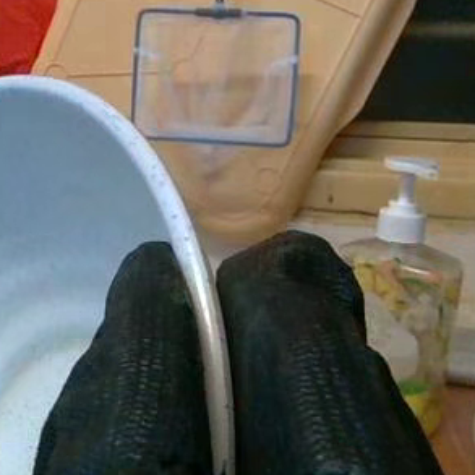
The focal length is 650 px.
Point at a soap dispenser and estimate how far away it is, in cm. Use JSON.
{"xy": [407, 278], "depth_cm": 40.6}
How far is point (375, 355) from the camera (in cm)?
6.6
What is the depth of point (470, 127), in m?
0.565
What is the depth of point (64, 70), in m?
0.574
